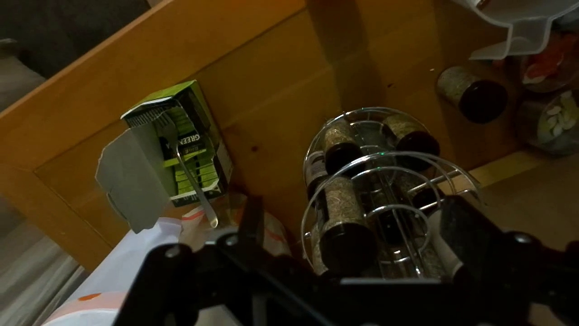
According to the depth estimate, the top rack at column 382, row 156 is 31 centimetres from the camera.
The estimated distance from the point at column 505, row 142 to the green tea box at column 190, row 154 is 43 centimetres.
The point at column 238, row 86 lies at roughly 43 centimetres from the camera.
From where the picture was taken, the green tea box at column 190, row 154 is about 41 centimetres away.
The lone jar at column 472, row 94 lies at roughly 35 centimetres from the camera.
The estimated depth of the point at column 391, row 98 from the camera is 43 centimetres.
